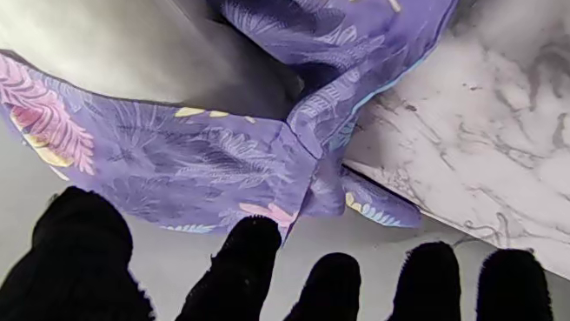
Operator: How far is the spot at (562, 151) from me, looking through this camera?
Robot: 23.0 centimetres
Operator: Between the spot at (560, 129) and the spot at (562, 67), which is at greater depth?
Robot: the spot at (560, 129)
Operator: Range to the spot at (517, 210)?
Robot: 32.3 centimetres
Operator: If I'm looking through this camera, how far away is the spot at (407, 192)?
Robot: 41.3 centimetres
